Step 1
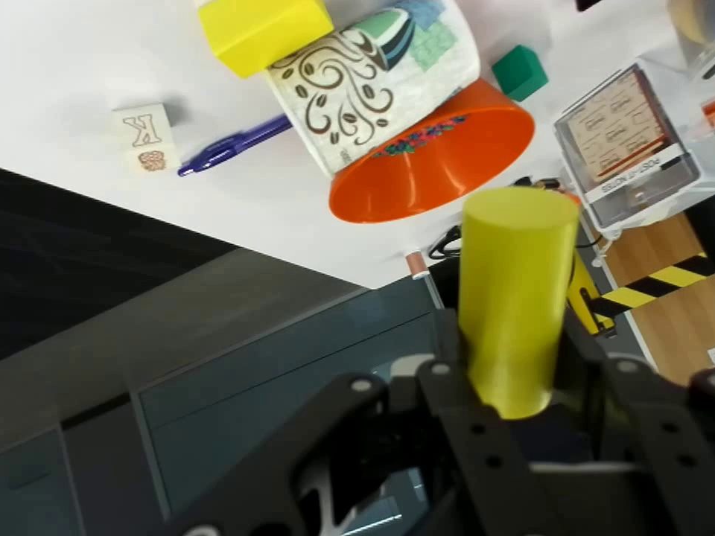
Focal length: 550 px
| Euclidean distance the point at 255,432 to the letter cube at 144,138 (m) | 3.53 |
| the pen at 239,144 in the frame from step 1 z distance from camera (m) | 0.41 |
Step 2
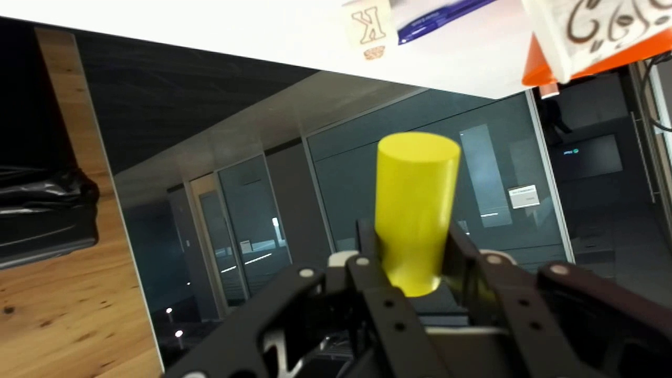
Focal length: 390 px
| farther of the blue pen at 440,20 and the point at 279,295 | blue pen at 440,20 |
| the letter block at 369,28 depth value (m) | 0.24 |
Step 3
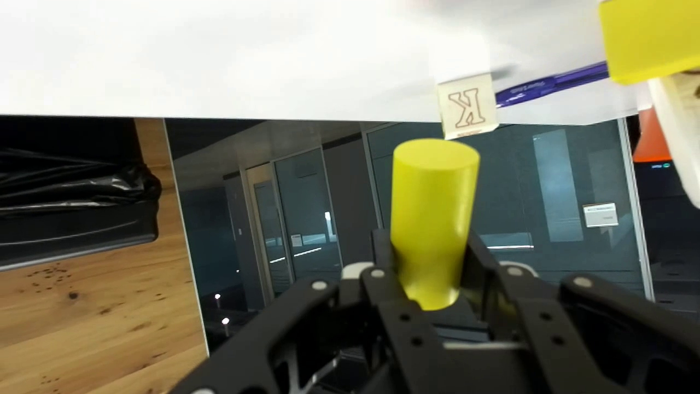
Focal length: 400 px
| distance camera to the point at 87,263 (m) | 1.25 |
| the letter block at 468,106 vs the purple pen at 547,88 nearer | letter block |
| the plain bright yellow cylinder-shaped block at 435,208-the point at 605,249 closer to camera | plain bright yellow cylinder-shaped block at 435,208 |
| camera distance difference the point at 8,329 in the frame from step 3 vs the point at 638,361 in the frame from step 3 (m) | 0.99 |
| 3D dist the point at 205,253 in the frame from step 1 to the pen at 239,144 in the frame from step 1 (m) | 2.04 |
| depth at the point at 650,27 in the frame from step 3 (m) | 0.13 |
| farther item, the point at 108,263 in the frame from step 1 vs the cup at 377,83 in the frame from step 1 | point at 108,263 in the frame from step 1 |
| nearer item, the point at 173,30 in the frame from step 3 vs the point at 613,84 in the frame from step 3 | point at 173,30 in the frame from step 3 |
